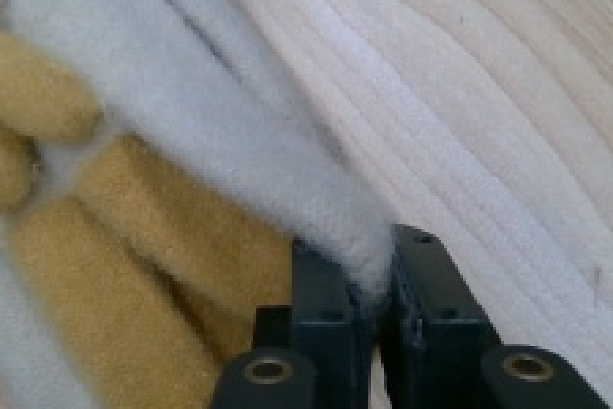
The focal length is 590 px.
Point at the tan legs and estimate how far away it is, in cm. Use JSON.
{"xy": [129, 287], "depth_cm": 9.6}
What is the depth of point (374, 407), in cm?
12.1
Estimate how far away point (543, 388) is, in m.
0.065
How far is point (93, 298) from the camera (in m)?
0.096
